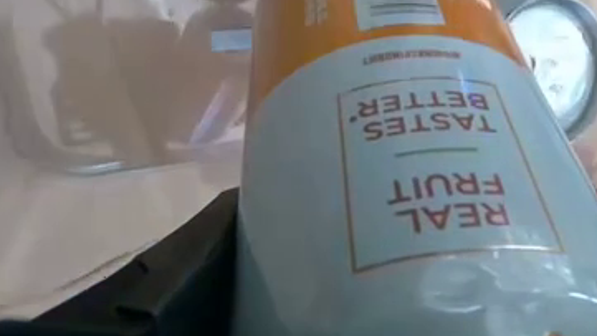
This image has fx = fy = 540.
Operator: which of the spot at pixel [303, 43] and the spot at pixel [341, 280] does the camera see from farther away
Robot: spot at pixel [303, 43]
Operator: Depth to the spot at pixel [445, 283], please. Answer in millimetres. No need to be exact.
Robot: 64
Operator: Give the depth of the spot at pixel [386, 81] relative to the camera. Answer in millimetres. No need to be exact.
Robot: 86
